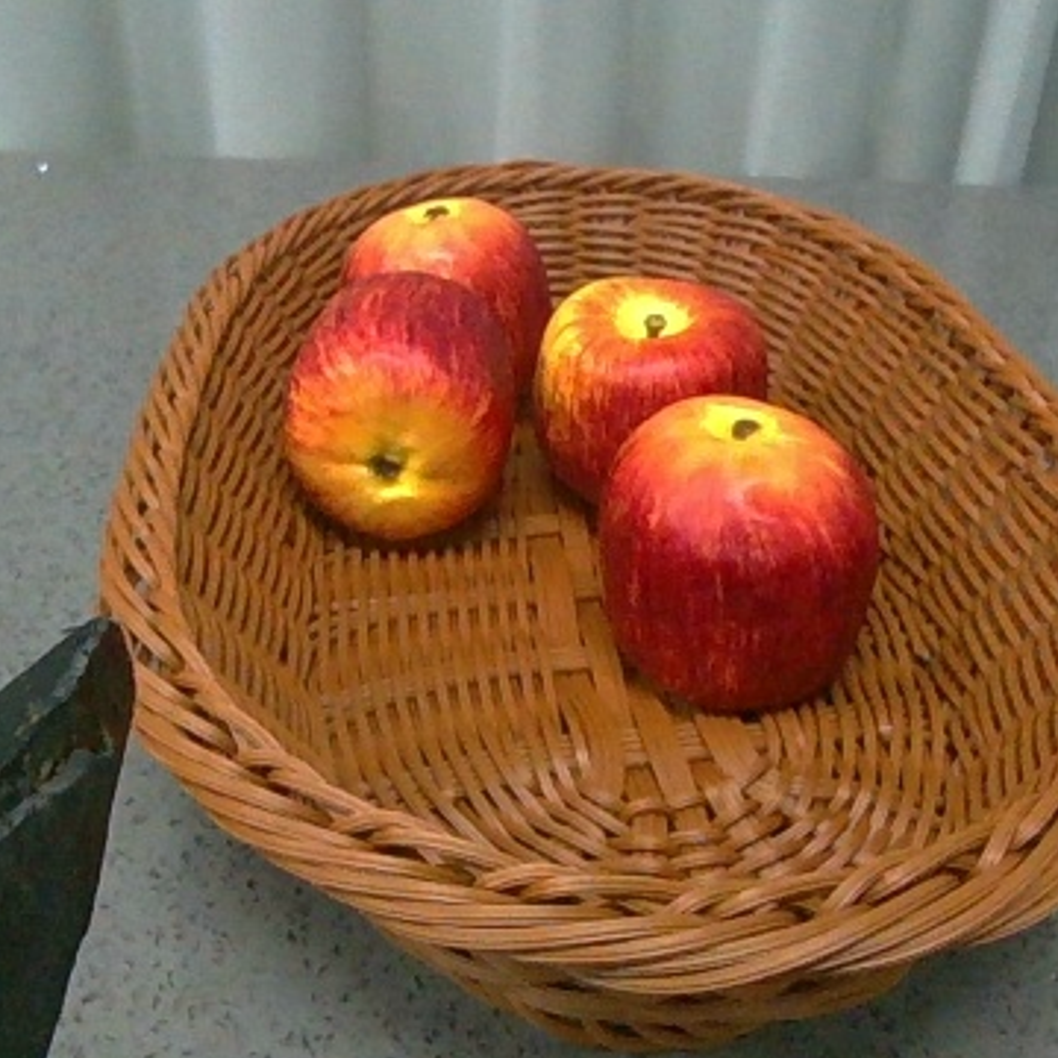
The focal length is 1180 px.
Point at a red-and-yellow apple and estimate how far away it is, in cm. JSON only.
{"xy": [739, 518], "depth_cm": 25.9}
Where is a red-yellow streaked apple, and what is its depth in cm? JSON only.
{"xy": [398, 401], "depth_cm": 31.1}
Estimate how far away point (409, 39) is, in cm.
67.6
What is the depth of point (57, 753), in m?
0.084
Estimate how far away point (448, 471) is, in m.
0.322
